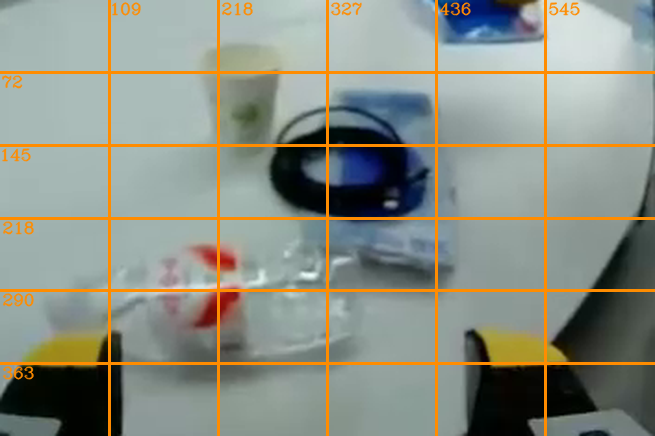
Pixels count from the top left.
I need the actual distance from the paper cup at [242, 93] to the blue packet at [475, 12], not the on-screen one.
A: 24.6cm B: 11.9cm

A

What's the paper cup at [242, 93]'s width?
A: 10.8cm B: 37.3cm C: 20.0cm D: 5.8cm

D

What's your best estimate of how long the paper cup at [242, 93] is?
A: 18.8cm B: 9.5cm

B

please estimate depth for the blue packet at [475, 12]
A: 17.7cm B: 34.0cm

B

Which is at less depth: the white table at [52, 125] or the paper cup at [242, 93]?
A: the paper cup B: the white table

A

